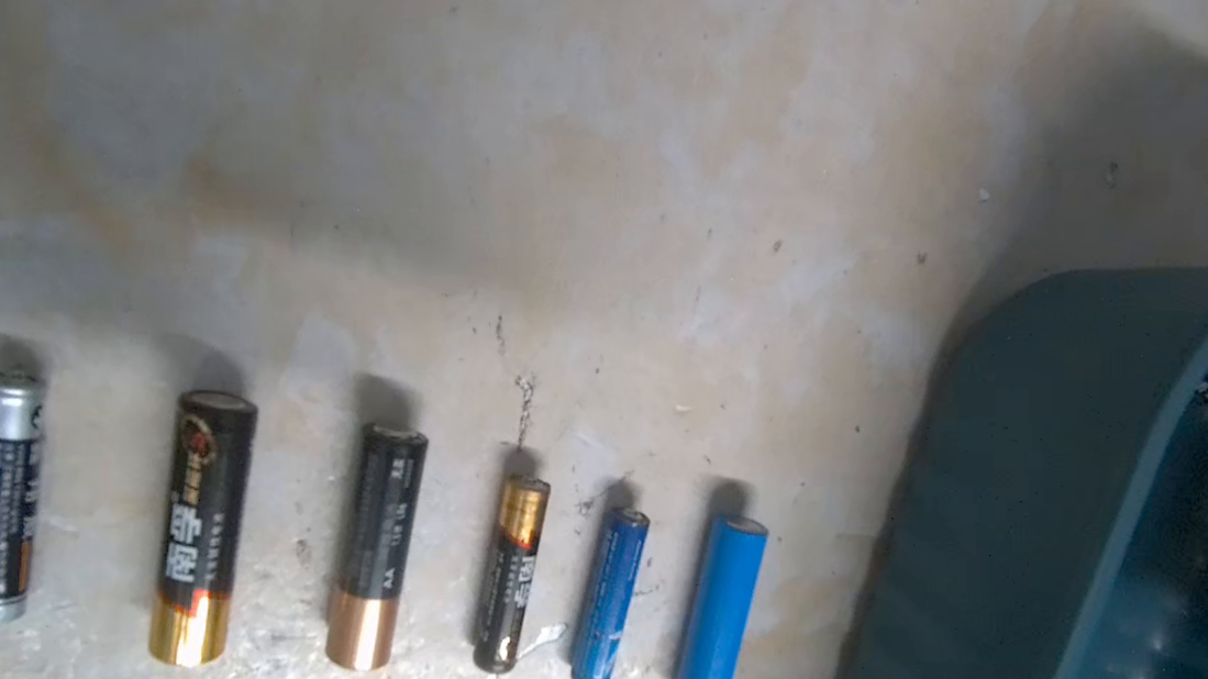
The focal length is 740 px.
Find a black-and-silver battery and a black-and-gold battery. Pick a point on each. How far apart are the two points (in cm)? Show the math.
Black-and-silver battery: pixel (10, 394), depth ≈ 12.6 cm
Black-and-gold battery: pixel (215, 422), depth ≈ 13.4 cm
Difference across the image ≈ 3.2 cm
Depth difference = 13.4 - 12.6 = 0.8 cm
Total distance = √(difference across the image² + depth difference²) = √(3.2² + 0.8²) = 3.3 cm
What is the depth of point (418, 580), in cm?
16.8
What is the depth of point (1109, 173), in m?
0.207
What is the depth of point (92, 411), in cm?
13.8
